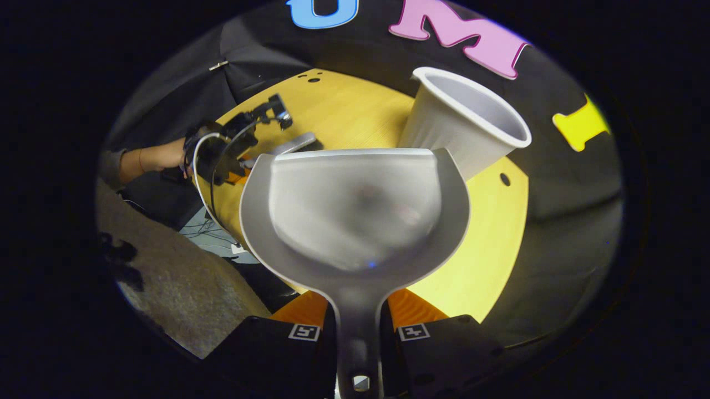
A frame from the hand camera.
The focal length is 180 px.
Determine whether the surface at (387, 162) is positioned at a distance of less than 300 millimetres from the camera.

Yes

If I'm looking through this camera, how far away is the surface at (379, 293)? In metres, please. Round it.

Roughly 0.10 metres from the viewpoint.

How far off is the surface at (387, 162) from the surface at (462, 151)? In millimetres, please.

I get 150 millimetres.

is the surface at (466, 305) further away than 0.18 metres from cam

Yes

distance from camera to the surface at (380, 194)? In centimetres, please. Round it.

Somewhere near 17 centimetres.

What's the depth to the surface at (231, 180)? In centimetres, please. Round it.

The surface at (231, 180) sits about 27 centimetres away.

